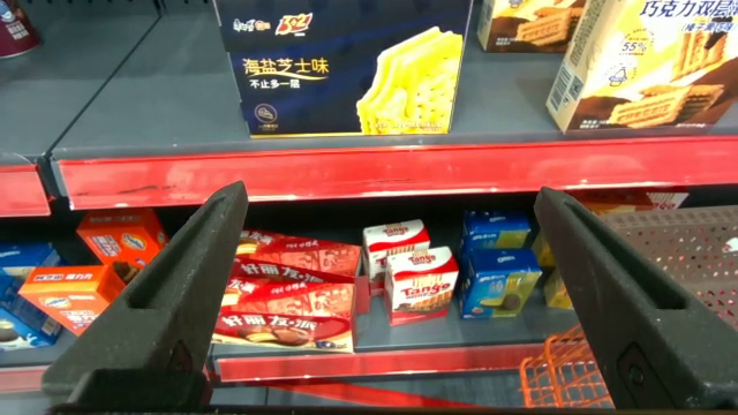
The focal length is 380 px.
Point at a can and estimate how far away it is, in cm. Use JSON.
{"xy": [19, 36], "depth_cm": 41.0}
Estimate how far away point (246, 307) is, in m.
0.53
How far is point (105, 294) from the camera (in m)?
0.50
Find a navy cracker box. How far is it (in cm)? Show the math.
Position in the image: (347, 63)
Edges: (233, 69), (459, 69)
Apparent span = 459 - 233 = 226 px
Physical span: about 16.5 cm
Distance from the camera = focal length * physical span / apparent span = 380 * 16.5 / 226 = 27.7 cm
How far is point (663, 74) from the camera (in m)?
0.28
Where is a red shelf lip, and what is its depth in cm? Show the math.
Position in the image: (398, 171)
Edges: (398, 147), (400, 195)
Apparent span = sqrt((400 - 398)^2 + (195 - 147)^2) = 48 px
Physical span: about 4.4 cm
Distance from the camera = focal length * physical span / apparent span = 380 * 4.4 / 48 = 34.8 cm
